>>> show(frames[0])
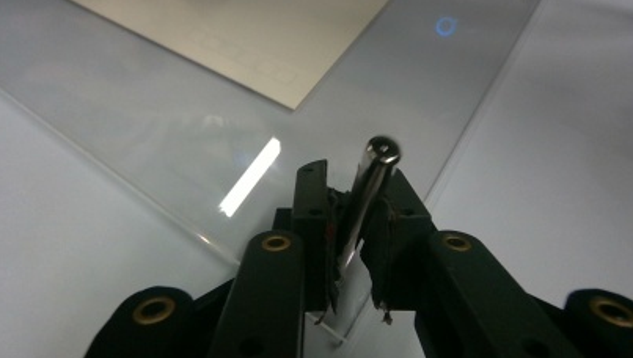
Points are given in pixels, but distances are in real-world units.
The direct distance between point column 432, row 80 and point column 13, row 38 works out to 25 cm.
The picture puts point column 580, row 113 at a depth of 19 cm.
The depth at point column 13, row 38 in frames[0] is 21 cm.
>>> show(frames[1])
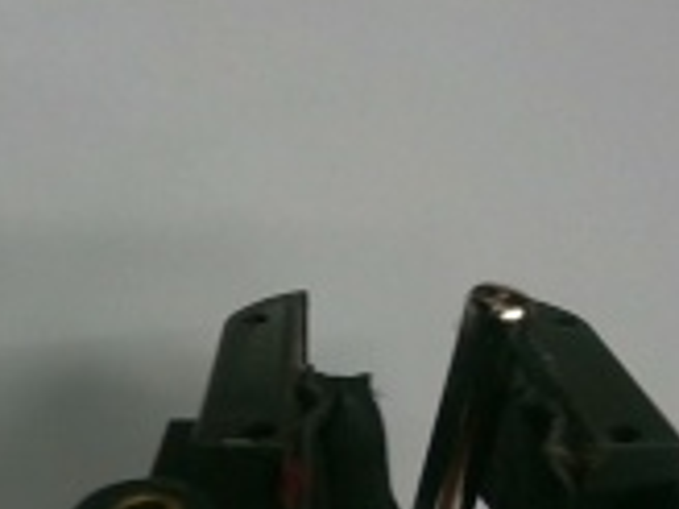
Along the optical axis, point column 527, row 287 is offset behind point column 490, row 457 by 10 cm.
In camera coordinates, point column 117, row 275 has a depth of 14 cm.
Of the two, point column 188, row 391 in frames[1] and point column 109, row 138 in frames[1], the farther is point column 109, row 138 in frames[1].
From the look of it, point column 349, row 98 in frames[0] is 19 cm from the camera.
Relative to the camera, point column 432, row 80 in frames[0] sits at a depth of 20 cm.
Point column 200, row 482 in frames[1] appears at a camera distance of 7 cm.
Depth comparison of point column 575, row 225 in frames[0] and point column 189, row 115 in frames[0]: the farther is point column 189, row 115 in frames[0].
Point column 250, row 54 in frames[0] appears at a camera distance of 20 cm.
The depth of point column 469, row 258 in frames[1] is 18 cm.
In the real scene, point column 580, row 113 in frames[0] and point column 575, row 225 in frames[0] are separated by 7 cm, point to point.
